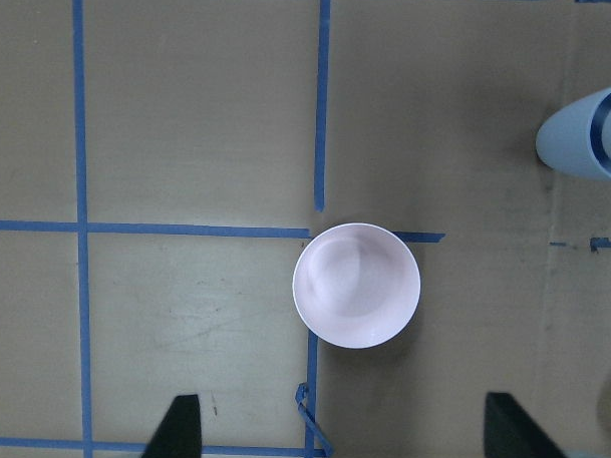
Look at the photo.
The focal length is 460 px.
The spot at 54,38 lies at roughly 18.0in from the camera.
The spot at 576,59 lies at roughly 17.7in from the camera.
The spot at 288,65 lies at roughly 17.9in from the camera.
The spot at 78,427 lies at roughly 19.9in from the camera.
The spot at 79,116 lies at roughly 18.3in from the camera.
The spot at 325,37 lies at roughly 17.8in from the camera.
